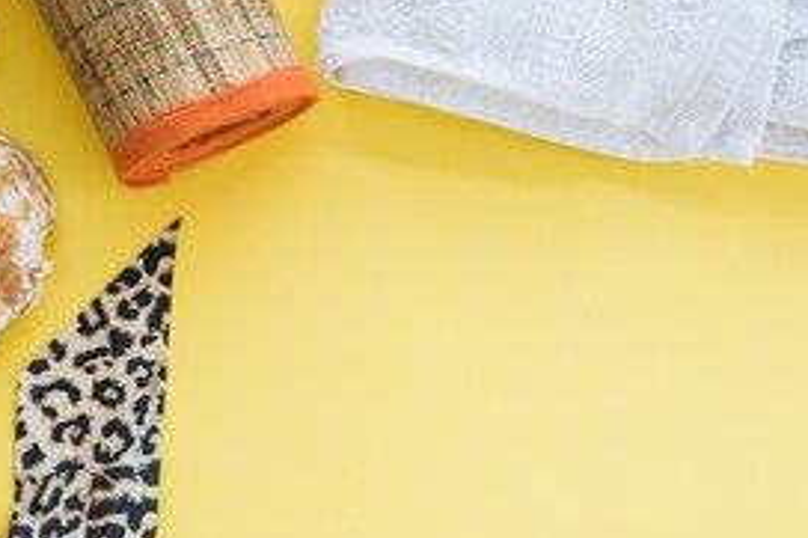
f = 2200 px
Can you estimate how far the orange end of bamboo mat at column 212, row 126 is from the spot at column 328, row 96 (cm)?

6.9

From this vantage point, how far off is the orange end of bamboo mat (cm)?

81.1

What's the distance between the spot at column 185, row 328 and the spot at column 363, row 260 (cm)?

7.5

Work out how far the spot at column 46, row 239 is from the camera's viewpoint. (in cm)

85.2

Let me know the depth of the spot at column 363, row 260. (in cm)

86.0

